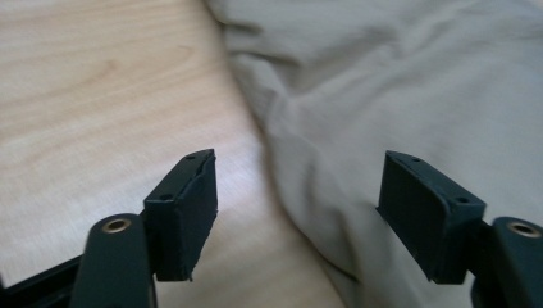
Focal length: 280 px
- What's the camera depth reading for point (x=455, y=87) (centimetres)?
- That's 18cm.
- Who is nearer to the camera, point (x=99, y=184) or point (x=491, y=49)?
- Point (x=99, y=184) is closest.
- From where this photo was taken, how far away is point (x=387, y=204) (centimetres)?
- About 9cm.
- the camera and point (x=62, y=125) more than 6cm apart? True or false?
- true
- Camera distance of point (x=256, y=122) (centimetres)?
- The camera is 14cm from point (x=256, y=122).
- Estimate the camera's range to point (x=80, y=184). (Unit: centimetres)
- Close to 12cm.
